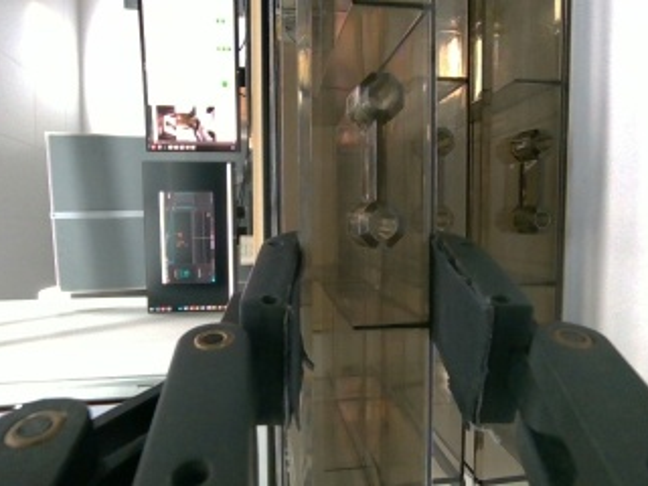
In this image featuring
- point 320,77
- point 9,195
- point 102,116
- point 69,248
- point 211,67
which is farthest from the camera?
point 102,116

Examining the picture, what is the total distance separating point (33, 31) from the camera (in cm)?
307.2

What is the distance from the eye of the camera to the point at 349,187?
0.095 metres

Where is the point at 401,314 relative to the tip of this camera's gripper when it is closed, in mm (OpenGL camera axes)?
(8, -8, 17)

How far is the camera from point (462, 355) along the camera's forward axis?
0.082m

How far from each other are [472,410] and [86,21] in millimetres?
3945

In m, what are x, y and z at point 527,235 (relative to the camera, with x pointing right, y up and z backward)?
(0.073, 0.003, -0.157)

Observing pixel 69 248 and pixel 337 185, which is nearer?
pixel 337 185

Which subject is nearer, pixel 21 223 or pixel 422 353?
pixel 422 353

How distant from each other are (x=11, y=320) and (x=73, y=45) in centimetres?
231.9

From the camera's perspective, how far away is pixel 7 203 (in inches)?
112.69

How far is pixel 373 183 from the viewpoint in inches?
3.75

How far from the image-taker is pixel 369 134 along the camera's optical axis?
3.72 inches

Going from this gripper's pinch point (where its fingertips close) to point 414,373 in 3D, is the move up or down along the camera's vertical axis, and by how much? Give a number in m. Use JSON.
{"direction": "down", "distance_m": 0.021}

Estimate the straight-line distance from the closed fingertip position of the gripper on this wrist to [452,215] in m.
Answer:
0.051

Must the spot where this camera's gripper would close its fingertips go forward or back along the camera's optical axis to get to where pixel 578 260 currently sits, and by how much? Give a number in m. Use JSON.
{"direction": "forward", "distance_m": 0.043}

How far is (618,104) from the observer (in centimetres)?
13.8

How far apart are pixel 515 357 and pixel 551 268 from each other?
0.100 meters

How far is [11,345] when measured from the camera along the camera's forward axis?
4.622ft

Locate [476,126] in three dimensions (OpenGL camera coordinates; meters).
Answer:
(0.052, 0.039, -0.149)

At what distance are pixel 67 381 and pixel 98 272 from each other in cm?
65.9

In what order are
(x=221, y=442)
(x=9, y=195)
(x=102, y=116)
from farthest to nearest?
(x=102, y=116) > (x=9, y=195) > (x=221, y=442)

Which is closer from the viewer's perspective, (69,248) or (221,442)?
(221,442)

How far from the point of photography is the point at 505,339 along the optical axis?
0.074 m

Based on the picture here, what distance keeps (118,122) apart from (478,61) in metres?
3.618

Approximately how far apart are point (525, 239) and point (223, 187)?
1.663m

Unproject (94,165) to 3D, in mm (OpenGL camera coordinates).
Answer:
(-959, 326, -1826)
